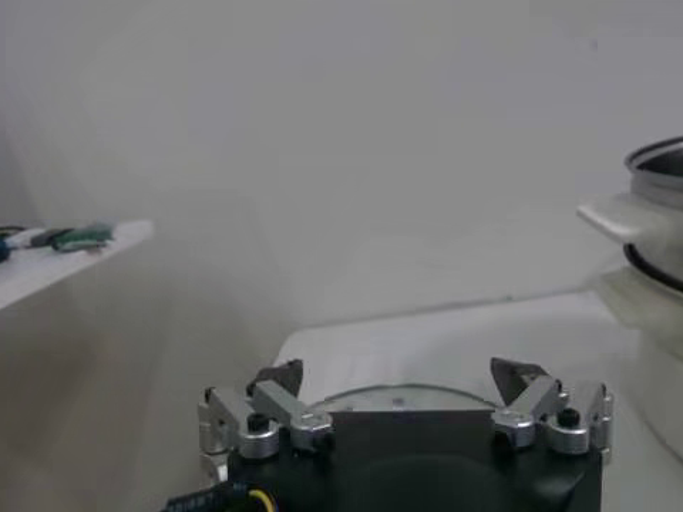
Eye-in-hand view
(1) checking depth order, point (635, 168) or point (78, 23) nearer the camera?
Solution: point (635, 168)
(2) Which one is less deep in the scene, point (24, 472) or point (281, 145)?
Solution: point (281, 145)
(3) Range to point (167, 305)? Give it in mm.
Solution: approx. 726 mm
(4) Determine whether point (504, 134) is positioned at a distance of less than 300 mm from the camera.
Solution: no
(5) Distance between point (78, 23) and point (635, 168) please
Give it in mm.
Solution: approx. 668 mm
(6) Distance of point (296, 164) from the lens? Give it in mm.
Solution: approx. 639 mm
(7) Between point (281, 145) and point (167, 305), how far is it? Give it in mm.
Solution: approx. 302 mm
